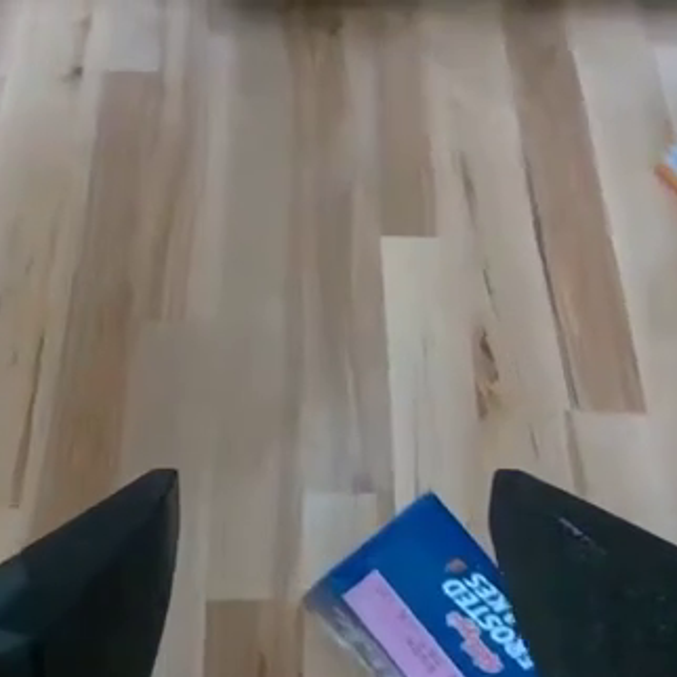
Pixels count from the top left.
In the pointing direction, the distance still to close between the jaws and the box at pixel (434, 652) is 5 centimeters.
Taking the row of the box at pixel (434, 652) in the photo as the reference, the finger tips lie above it.
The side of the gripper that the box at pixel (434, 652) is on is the right.
